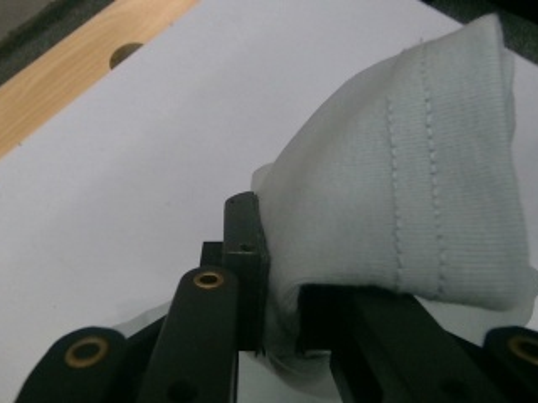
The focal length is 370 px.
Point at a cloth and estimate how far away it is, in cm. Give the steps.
Position in the image: (385, 188)
Opposite edges: (260, 214), (515, 179)
Apparent size = √((515 − 260)² + (214 − 179)²) = 257 px
True size ≈ 5.4 cm
Depth = focal length × true size ÷ apparent size = 370 × 5.4 ÷ 257 = 7.8 cm
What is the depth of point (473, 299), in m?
0.068
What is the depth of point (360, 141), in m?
0.075
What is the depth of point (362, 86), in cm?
8.2
